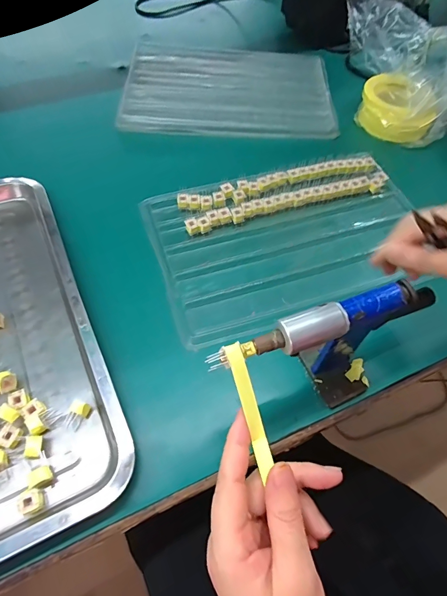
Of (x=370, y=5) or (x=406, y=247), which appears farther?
(x=370, y=5)

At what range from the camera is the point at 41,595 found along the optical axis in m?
0.797

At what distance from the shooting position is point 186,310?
1.229ft

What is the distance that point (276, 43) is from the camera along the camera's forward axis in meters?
0.731

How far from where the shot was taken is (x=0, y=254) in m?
0.409

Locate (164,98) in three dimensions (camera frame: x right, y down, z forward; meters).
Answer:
(-0.090, -0.304, 0.559)

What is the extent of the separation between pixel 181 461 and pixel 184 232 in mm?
250

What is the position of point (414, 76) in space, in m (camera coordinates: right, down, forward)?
(0.261, -0.303, 0.502)

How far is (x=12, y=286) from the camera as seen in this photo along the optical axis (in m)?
0.389

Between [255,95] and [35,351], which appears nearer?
[35,351]

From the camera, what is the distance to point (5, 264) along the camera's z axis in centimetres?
40.3

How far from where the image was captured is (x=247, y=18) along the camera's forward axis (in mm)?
760

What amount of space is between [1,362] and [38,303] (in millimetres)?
67

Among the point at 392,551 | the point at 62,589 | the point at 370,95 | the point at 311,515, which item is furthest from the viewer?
the point at 62,589

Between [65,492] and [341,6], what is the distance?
800 millimetres

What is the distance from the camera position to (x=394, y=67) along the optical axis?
1.802ft

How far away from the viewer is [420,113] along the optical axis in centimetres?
51.8

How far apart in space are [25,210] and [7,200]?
24mm

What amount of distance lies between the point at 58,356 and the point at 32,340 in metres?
0.031

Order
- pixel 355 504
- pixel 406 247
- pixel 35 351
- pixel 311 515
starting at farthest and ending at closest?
pixel 355 504 → pixel 35 351 → pixel 406 247 → pixel 311 515

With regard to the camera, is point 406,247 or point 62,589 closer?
point 406,247

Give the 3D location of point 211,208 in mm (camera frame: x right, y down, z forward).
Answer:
(-15, -109, 446)

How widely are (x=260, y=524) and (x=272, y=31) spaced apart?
856 mm
